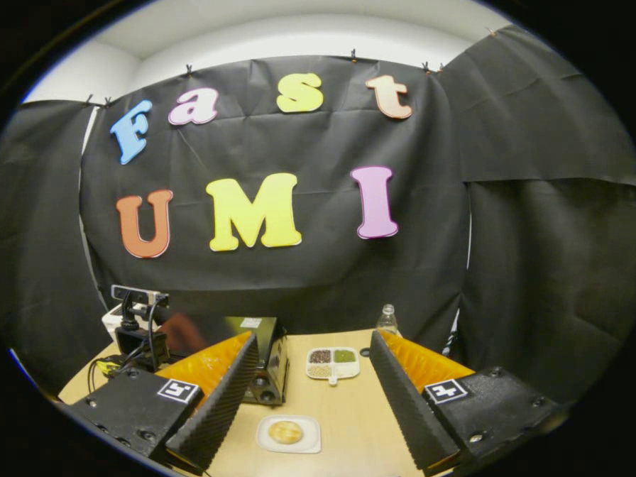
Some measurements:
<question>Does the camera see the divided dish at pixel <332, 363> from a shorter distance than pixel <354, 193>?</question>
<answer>yes</answer>
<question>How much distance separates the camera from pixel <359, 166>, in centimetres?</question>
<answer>84.3 cm</answer>
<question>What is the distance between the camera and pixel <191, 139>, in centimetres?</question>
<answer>75.4 cm</answer>
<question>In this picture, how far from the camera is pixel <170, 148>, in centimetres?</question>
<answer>74.0 cm</answer>
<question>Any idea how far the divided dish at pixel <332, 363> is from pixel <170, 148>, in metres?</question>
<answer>1.101 m</answer>
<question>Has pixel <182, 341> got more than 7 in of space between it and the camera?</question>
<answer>yes</answer>
